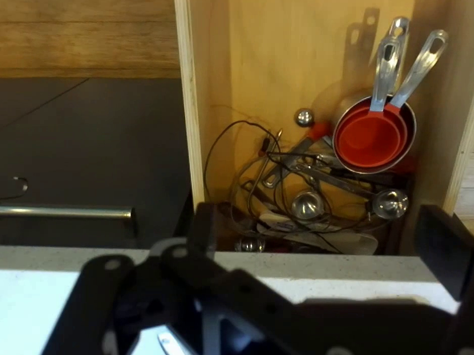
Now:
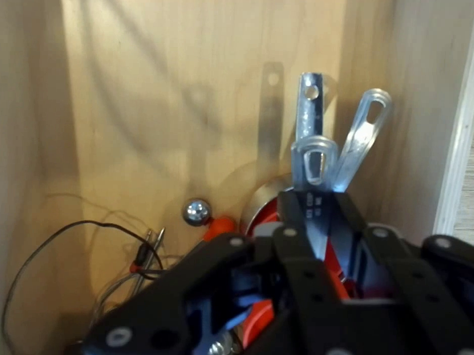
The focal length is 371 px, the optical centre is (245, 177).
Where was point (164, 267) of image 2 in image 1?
[282, 153]
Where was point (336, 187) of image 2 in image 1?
[401, 97]
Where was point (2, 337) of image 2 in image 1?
[204, 184]
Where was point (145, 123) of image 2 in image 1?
[273, 57]
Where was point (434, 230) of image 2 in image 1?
[467, 124]
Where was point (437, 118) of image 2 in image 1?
out of view
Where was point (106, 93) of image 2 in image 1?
[250, 37]
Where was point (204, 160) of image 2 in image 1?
[311, 81]
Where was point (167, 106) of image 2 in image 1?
[289, 45]
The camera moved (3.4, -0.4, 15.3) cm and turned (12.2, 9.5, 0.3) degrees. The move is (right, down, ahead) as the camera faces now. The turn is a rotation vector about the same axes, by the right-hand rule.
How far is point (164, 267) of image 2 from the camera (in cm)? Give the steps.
In image 1: (282, 153)
Lens distortion: small
Without the rotation = (282, 153) rotated by (-12.2, -9.5, -0.3) degrees = (220, 233)
Disparity in x = 220 - 164 = 56 px
Pixels from centre = 220 - 245 = -25 px
Depth = (focal length * move right - pixels from centre * move ahead) / disparity = (371 * 3.4 - (-25) * 15.3) / 56 = (1261.4 - (-382.5)) / 56 = 1643.9 / 56 = 29.4 cm
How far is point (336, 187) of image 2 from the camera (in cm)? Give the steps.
In image 1: (401, 97)
Lens distortion: small
Without the rotation = (401, 97) rotated by (-12.2, -9.5, -0.3) degrees = (330, 179)
Disparity in y = 179 - 187 = -8 px, too small to triangulate
Estimated depth: about 18.2 cm
